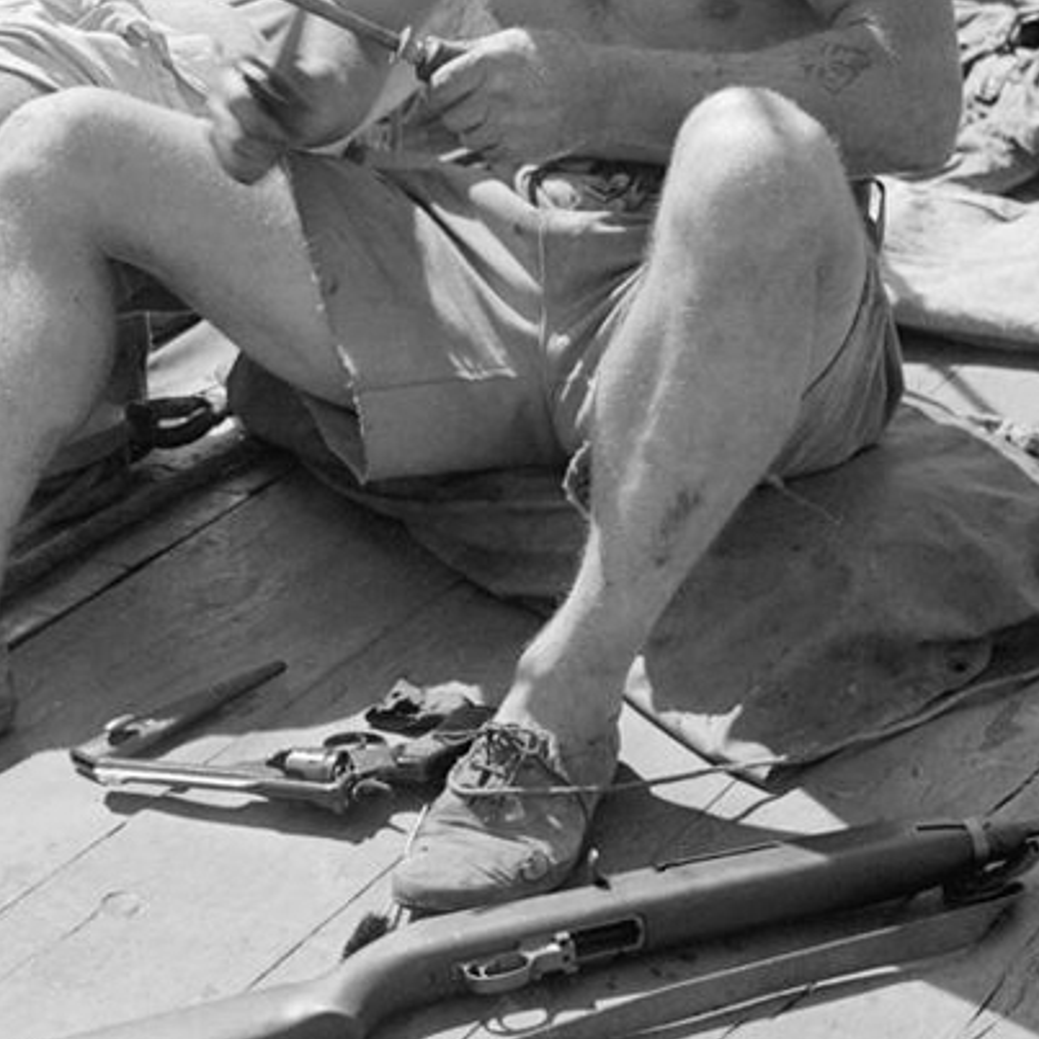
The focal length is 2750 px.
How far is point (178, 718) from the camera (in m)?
2.71
